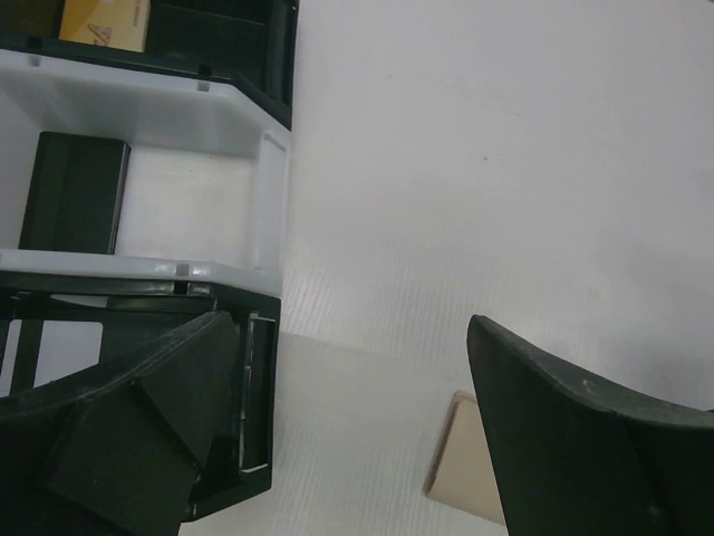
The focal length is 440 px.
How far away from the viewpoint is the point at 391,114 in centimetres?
37.4

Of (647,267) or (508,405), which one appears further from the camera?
(647,267)

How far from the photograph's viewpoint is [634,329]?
39.0 centimetres

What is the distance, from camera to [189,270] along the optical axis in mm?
236

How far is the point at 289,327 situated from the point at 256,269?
62 mm

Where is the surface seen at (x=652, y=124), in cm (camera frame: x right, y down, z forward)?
(29.8, -15.2, 44.3)

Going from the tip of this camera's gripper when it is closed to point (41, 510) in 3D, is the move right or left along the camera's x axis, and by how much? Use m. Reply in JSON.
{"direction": "left", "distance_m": 0.044}

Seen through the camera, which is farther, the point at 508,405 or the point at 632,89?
the point at 632,89

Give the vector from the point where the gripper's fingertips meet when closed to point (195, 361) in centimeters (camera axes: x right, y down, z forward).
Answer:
(-4.0, 0.8, -3.3)

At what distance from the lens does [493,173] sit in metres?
0.39

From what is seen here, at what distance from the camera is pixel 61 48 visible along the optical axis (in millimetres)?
241

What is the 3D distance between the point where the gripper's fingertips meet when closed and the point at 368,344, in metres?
0.19

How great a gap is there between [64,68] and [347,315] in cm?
23.2

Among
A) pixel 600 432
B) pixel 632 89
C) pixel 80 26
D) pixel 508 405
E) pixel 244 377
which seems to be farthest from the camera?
pixel 632 89

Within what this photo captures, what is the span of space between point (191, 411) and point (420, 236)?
0.886ft

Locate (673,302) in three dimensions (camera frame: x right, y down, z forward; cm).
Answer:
(29.3, 2.8, 40.6)

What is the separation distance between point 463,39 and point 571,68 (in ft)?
0.39

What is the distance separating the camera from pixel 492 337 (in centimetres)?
11.8

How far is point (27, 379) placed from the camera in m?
0.27

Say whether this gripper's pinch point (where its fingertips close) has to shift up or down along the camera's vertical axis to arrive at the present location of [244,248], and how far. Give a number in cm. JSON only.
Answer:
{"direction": "up", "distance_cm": 3.4}

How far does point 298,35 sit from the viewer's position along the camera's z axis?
36.8 centimetres

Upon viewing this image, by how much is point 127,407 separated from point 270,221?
0.22m

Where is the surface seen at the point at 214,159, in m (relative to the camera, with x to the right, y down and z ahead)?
(-0.111, -0.086, 0.329)

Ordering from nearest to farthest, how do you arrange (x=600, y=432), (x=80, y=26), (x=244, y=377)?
(x=600, y=432) < (x=244, y=377) < (x=80, y=26)

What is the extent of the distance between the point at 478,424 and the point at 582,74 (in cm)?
35.7

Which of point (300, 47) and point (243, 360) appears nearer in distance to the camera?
point (243, 360)

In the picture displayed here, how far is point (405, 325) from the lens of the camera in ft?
1.12
